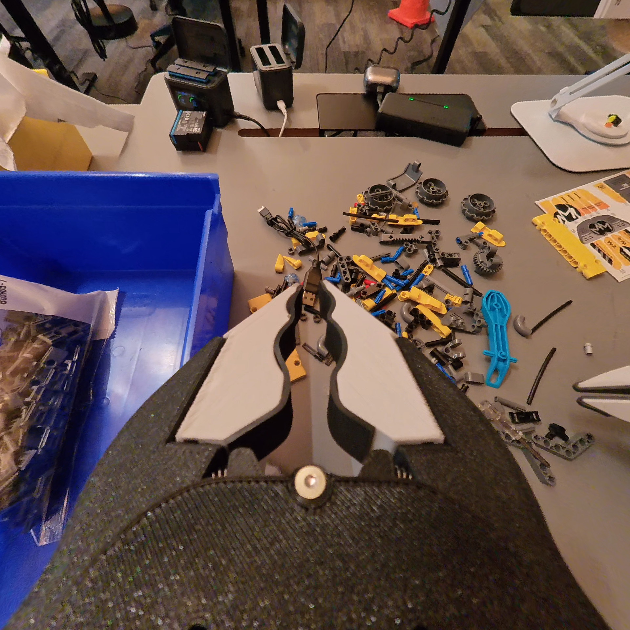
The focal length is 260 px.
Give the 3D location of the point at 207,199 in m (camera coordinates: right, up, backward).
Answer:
(-0.083, 0.089, -0.203)

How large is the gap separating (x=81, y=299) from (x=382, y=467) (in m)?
0.28

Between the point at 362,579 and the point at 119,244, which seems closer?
the point at 362,579

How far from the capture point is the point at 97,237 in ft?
0.77

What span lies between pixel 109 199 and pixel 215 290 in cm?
10.9

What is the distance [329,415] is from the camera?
8.0cm

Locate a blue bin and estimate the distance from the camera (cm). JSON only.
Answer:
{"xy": [119, 238], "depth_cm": 23.5}

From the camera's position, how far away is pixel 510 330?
257 millimetres

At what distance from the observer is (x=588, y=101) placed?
0.43 metres

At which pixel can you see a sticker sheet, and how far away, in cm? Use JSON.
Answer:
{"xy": [593, 221], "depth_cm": 32.2}

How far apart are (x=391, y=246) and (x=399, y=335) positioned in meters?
0.11

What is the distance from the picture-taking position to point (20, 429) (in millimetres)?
173

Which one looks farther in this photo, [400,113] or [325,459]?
[400,113]

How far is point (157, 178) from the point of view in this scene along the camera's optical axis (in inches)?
7.47

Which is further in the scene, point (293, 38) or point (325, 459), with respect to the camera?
point (293, 38)

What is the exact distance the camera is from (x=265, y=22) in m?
1.38

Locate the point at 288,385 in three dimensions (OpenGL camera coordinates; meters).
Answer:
(-0.008, -0.021, -0.078)

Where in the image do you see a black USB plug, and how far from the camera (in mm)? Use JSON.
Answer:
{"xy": [309, 293], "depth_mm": 258}

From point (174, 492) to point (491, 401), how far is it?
0.830 ft

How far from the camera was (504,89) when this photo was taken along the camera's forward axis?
0.45m
